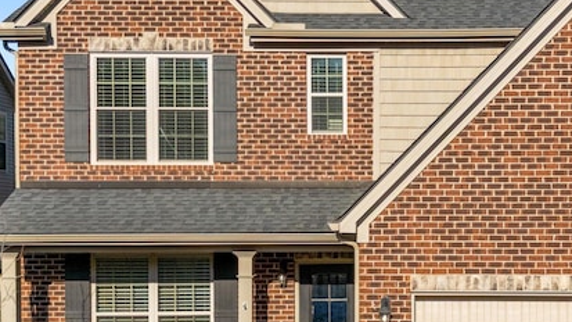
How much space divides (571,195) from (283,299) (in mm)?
5231

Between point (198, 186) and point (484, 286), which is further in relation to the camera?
point (198, 186)

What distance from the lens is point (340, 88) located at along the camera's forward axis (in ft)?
43.1

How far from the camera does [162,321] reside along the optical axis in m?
12.5

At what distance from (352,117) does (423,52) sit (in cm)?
171

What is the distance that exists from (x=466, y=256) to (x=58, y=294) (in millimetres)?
7023

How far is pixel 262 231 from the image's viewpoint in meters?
11.4

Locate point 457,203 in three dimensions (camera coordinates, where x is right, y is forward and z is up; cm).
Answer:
(220, 925, -53)

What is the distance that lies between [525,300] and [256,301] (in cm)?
474

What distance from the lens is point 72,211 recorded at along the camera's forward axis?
40.9 ft

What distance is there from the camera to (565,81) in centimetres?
918

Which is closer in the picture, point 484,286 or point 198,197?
point 484,286

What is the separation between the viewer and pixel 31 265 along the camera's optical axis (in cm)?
1292

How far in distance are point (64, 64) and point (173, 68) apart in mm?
1794

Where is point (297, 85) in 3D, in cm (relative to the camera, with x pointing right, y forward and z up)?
(24, 1313, 129)

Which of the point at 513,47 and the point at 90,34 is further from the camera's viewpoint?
the point at 90,34

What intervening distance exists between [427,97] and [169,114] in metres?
4.42

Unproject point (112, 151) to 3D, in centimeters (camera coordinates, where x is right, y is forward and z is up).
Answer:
(-285, 1335, 12)

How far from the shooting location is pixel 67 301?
1273 cm

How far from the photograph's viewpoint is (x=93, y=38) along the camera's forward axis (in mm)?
13371

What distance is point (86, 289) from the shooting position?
41.6 feet
